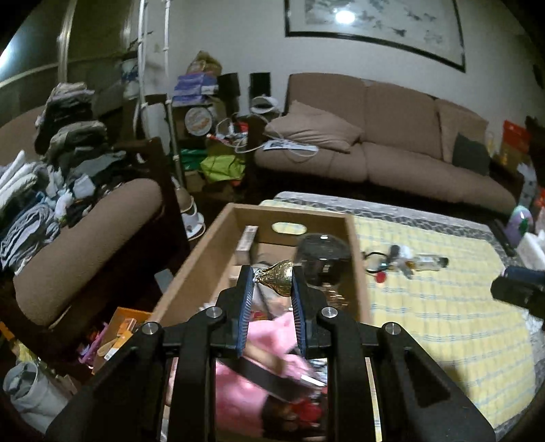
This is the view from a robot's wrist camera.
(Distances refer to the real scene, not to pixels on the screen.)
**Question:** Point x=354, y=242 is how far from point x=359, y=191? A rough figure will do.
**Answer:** 0.84 m

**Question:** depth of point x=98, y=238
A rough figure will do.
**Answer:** 0.47 m

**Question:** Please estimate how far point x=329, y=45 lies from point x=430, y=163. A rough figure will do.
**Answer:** 1.21 m

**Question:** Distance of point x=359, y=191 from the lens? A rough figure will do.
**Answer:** 1.04 m

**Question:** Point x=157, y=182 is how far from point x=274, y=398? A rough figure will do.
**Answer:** 0.83 m

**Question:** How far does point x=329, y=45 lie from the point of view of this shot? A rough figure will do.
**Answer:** 1.23 m

